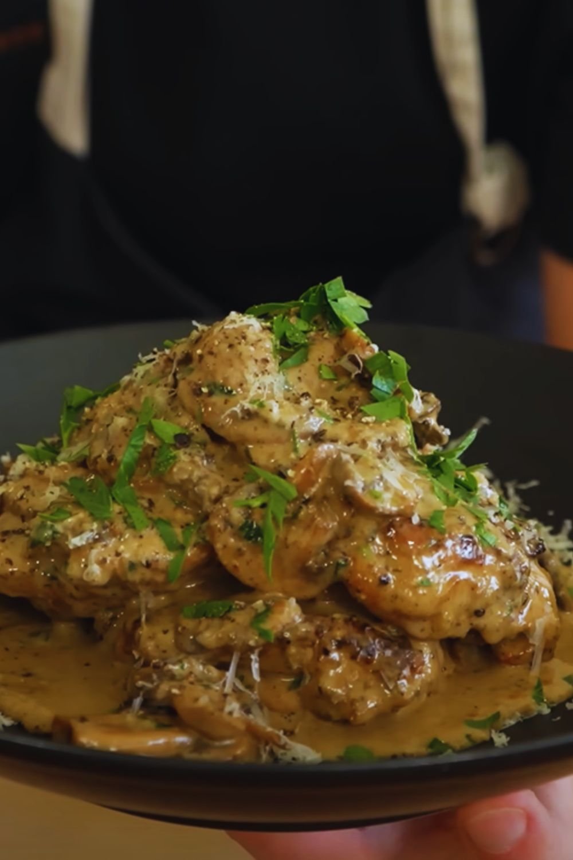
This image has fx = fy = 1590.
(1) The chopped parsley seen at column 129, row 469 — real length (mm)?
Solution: about 39 mm
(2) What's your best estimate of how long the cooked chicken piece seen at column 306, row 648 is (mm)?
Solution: about 88 mm
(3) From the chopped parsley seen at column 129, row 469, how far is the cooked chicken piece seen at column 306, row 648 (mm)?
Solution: about 77 mm
